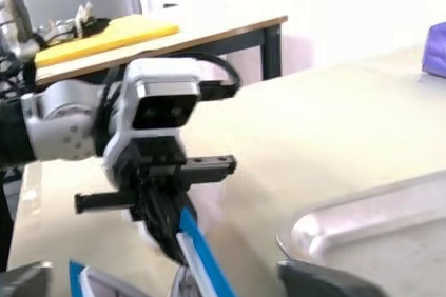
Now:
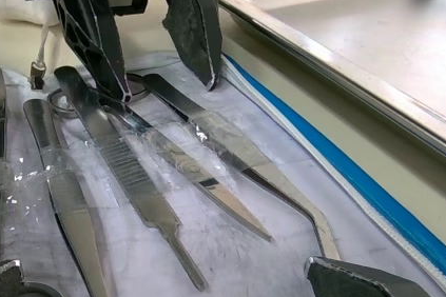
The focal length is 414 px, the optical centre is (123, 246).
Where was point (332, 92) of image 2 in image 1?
out of view
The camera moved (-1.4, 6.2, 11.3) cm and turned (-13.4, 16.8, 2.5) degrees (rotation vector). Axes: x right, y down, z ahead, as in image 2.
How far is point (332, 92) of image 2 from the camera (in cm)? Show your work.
Same point in image 1: out of view, so can't triangulate
Depth by eye ~ 16.7 cm
